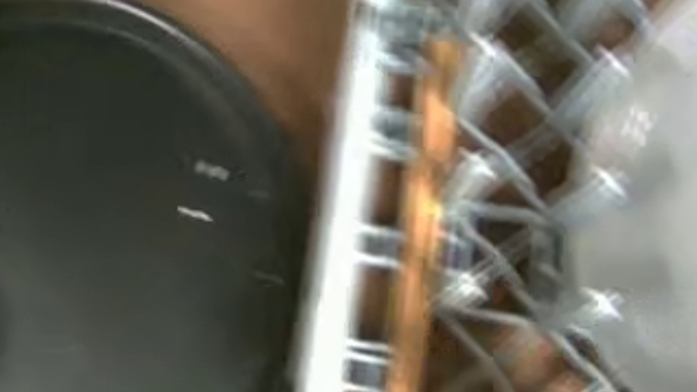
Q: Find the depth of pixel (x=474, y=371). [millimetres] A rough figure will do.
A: About 383 millimetres from the camera.
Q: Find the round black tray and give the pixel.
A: (x=128, y=259)
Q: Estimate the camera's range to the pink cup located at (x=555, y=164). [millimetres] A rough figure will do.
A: The camera can't see the pink cup from here.
